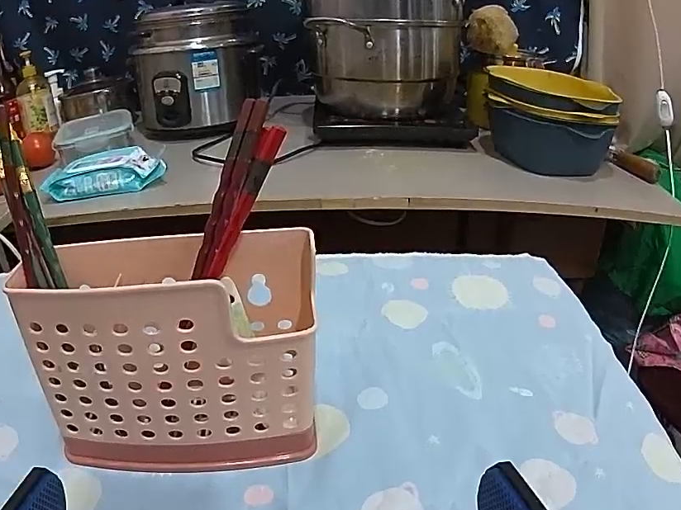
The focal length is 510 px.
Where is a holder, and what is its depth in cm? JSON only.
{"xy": [179, 353], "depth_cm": 29.1}
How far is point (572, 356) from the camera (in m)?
0.409
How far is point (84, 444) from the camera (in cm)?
34.2
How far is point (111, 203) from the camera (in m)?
0.704
